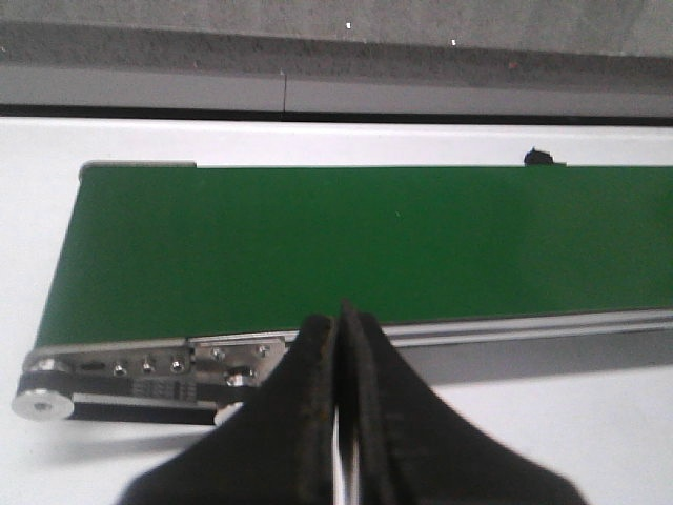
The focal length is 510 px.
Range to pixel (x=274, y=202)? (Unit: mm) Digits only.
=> 369
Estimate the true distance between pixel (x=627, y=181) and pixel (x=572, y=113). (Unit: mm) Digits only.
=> 220
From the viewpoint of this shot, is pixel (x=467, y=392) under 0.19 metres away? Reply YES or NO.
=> NO
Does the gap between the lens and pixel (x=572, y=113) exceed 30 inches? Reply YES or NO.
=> NO
